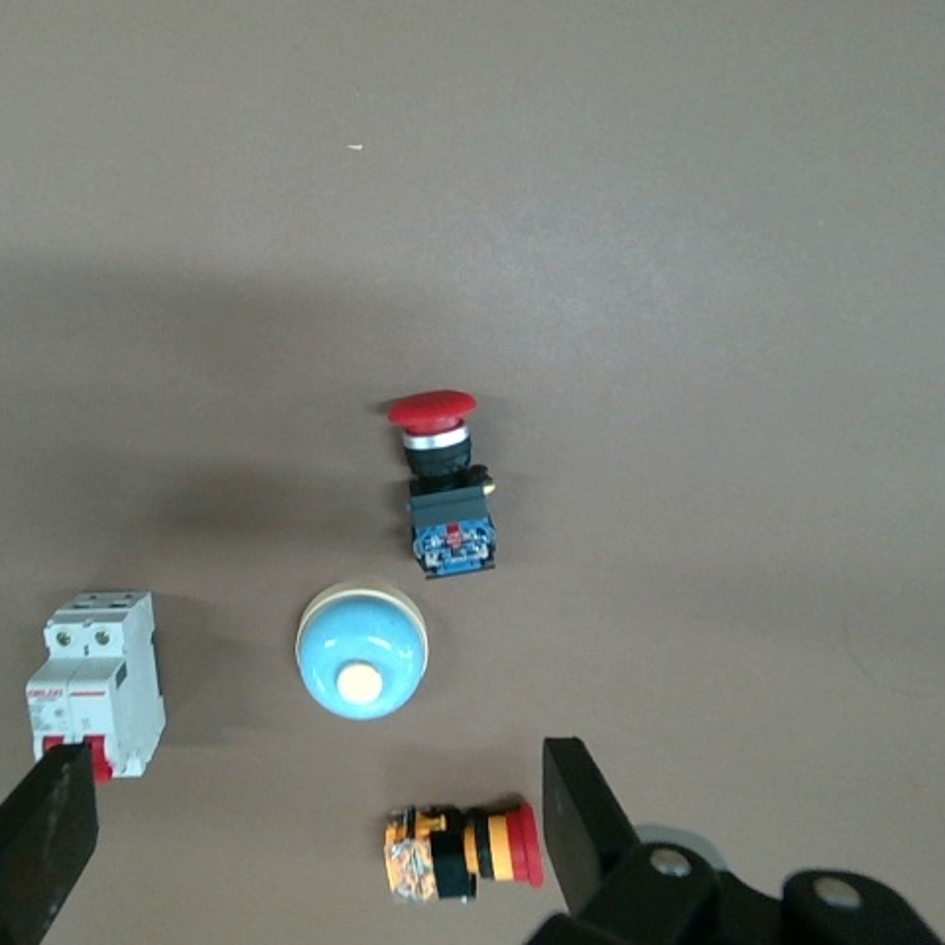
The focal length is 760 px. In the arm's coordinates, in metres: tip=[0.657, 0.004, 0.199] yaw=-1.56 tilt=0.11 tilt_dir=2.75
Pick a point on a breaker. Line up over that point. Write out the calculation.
Breaker: pixel (95, 693)
Going straight down, the gripper lands at: (359, 510)
Offset right in the image ≈ -0.108 m
Offset up in the image ≈ -0.062 m
Image right, in the arm's axes = (cos(yaw), sin(yaw)) = (cos(-1.56), sin(-1.56)) = (0.011, -1.000)
Image up, in the arm's axes = (-sin(yaw), cos(yaw)) = (1.000, 0.011)
Move = offset right * image right + offset up * image up = -0.108 * (0.011, -1.000) + (-0.062) * (1.000, 0.011) = (-0.063, 0.107) m
Goal = tip + move = (0.657, 0.004) + (-0.063, 0.107) = (0.594, 0.111) m
Length of the move = sqrt((-0.063)^2 + 0.107^2) = 0.124 m
Already lined up (within 0.02 m)? 0.124 >= 0.02, so no
